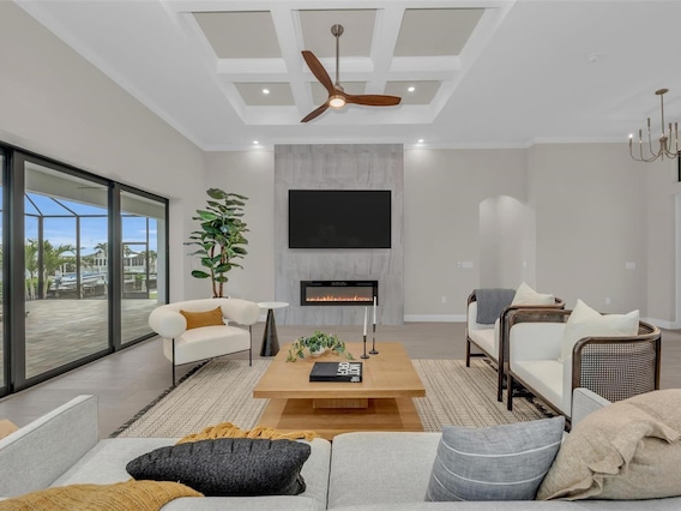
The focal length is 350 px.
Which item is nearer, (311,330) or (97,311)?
(97,311)

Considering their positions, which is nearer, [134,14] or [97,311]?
[134,14]

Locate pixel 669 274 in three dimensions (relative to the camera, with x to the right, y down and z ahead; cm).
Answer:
(516, 29, 559)

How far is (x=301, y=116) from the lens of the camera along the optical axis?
5.30 metres

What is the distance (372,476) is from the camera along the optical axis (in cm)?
124

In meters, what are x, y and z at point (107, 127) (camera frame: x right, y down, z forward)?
(-2.43, -1.33, 3.67)

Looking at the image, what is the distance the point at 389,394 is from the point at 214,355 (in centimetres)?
198

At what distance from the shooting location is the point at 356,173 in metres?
6.07

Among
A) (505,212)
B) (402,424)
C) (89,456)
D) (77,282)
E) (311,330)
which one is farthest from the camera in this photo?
(505,212)

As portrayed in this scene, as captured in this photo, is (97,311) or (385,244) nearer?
(97,311)

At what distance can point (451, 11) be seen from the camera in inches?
128

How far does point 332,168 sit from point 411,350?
10.9 ft

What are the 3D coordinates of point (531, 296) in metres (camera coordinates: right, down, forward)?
(1.79, 0.39, 3.34)

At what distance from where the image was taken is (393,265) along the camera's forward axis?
6.06m

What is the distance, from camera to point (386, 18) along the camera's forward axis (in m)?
3.12

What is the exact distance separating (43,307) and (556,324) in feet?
14.7

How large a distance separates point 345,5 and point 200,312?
3.20 metres

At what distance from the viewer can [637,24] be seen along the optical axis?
3079 millimetres

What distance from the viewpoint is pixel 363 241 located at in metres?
6.05

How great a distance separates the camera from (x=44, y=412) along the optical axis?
261 cm

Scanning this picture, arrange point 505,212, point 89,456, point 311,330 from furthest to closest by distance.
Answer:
point 505,212 > point 311,330 > point 89,456

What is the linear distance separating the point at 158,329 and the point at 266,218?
3.41m

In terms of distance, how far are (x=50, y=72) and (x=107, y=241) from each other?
1844mm
